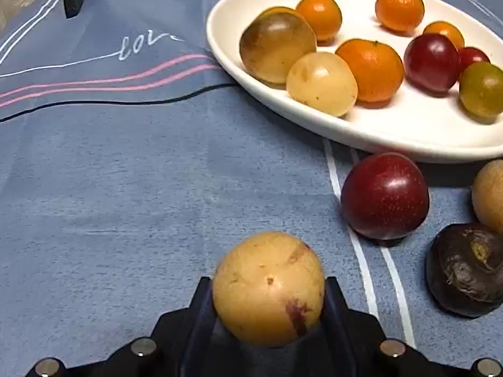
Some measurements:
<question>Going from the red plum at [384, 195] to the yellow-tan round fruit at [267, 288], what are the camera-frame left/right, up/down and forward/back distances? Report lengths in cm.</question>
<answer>left by 4.6 centimeters, down by 2.9 centimeters, back by 2.5 centimeters</answer>
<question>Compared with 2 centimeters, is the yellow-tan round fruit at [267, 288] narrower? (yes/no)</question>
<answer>no</answer>
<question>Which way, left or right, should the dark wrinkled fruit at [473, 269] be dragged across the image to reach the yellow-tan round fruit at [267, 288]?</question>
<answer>left</answer>
